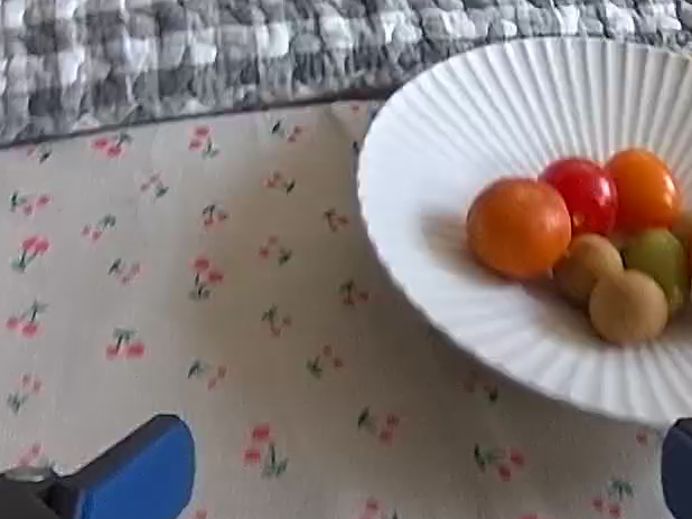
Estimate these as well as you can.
An instruction says 'move ___ from the smaller orange fruit @ <516, 224> to reach the green fruit @ <653, 254>' in the camera's view. Which word would make it wrong, right or left?
A: right
B: left
-> B
To get the white ribbed bowl @ <510, 107> more centred, should the arm rotate the camera a bit left?
A: no
B: yes
-> A
From the camera's viewpoint, would 'go left of the smaller orange fruit @ <516, 224>' be a good hint for finding the green fruit @ <653, 254>?
A: yes
B: no
-> B
